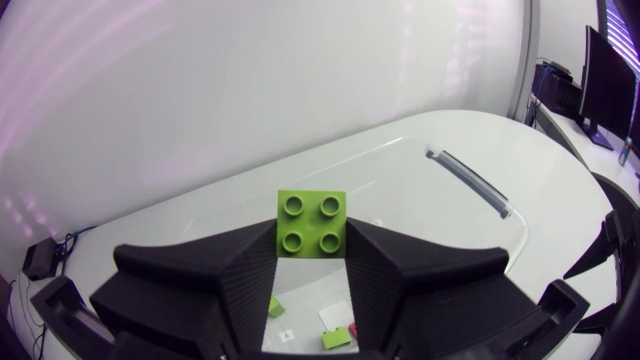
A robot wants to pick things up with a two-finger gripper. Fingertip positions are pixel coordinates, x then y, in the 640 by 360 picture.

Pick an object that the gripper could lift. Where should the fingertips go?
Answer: [[329, 324], [342, 354]]

